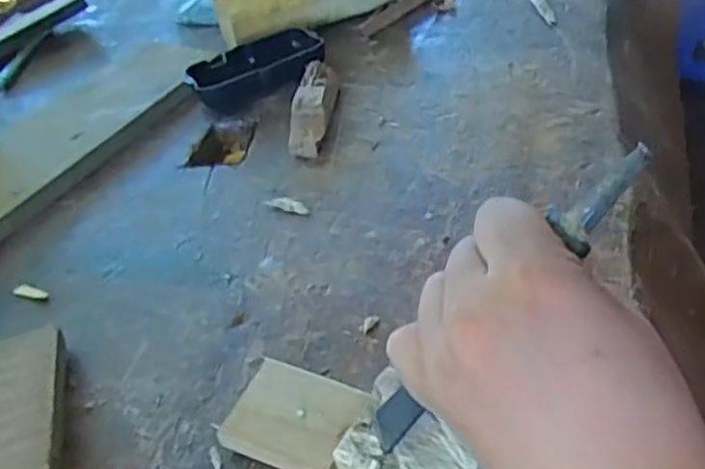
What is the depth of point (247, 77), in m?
0.545
